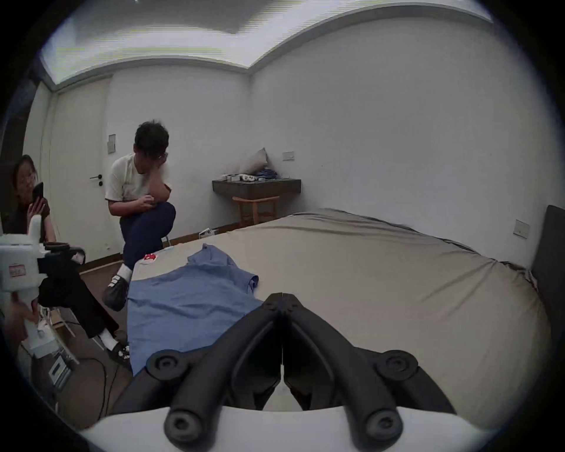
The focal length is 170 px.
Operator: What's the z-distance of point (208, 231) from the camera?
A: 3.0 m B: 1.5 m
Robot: B: 1.5 m
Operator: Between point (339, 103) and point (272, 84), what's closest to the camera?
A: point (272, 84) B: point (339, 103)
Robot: B: point (339, 103)
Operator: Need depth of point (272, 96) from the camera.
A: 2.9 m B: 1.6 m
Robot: B: 1.6 m
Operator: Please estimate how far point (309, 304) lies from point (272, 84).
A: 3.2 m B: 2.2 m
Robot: B: 2.2 m
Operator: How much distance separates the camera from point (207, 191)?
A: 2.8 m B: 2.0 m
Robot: B: 2.0 m
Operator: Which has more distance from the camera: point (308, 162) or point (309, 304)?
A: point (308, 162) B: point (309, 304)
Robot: A: point (308, 162)
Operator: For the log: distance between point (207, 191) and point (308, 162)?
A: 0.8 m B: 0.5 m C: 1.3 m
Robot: C: 1.3 m
